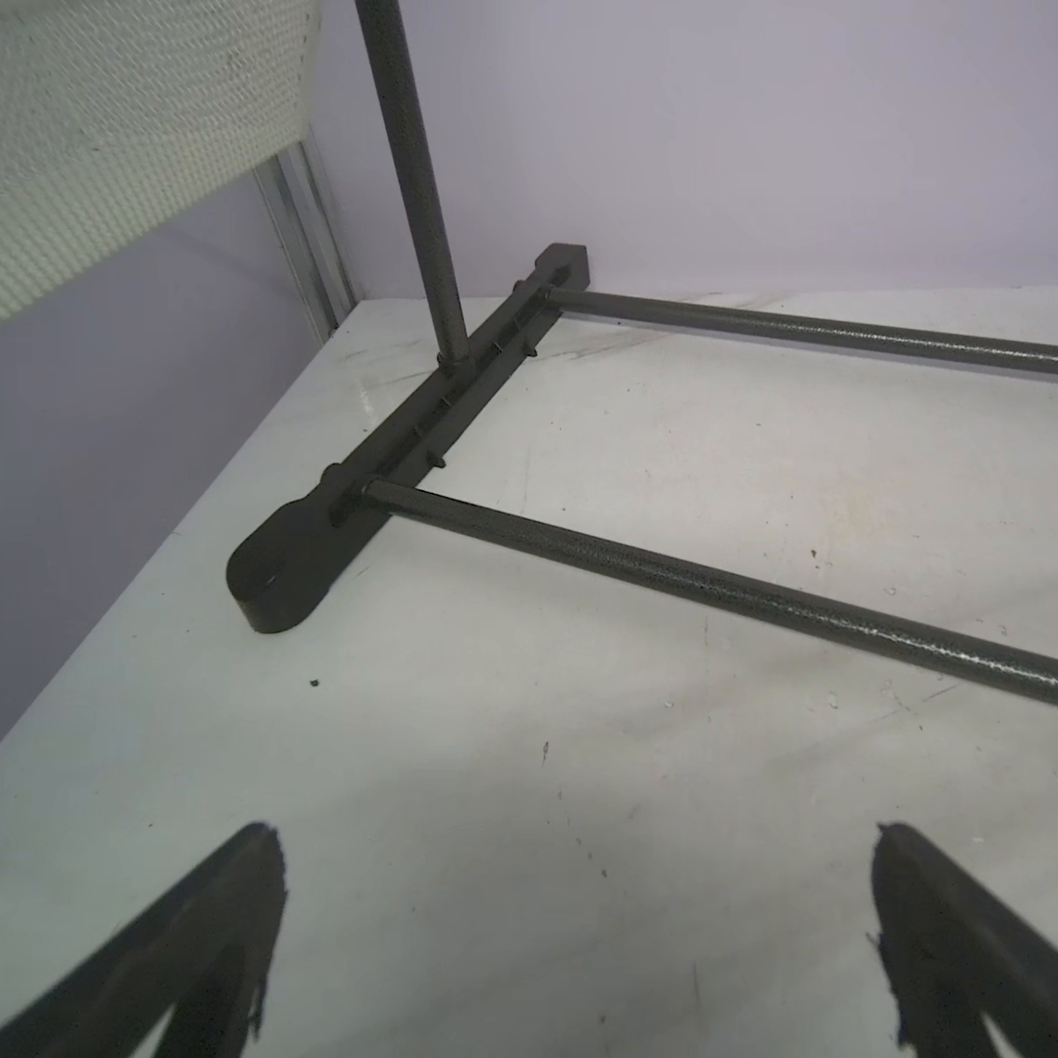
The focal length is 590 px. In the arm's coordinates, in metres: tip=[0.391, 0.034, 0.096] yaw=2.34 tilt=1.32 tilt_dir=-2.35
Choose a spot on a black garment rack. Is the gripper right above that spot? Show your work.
Black garment rack: at (291, 568)
Going straight down, the gripper lands at: (615, 988)
Error right in the picture ≈ -0.121 m
Error up in the picture ≈ 0.125 m
Picture right, in the arm's axes = (cos(yaw), sin(yaw)) = (cos(2.34), sin(2.34)) = (-0.696, 0.718)
Picture up, in the arm's axes = (-sin(yaw), cos(yaw)) = (-0.718, -0.696)
Move = error right × picture right + error up × picture up = -0.121 × (-0.696, 0.718) + 0.125 × (-0.718, -0.696) = (-0.006, -0.174) m
Target = tip + move = (0.391, 0.034) + (-0.006, -0.174) = (0.385, -0.140) m
Length of the move = √((-0.006)² + (-0.174)²) = 0.174 m
Lined up (within 0.02 m)? 0.174 ≥ 0.02, so no
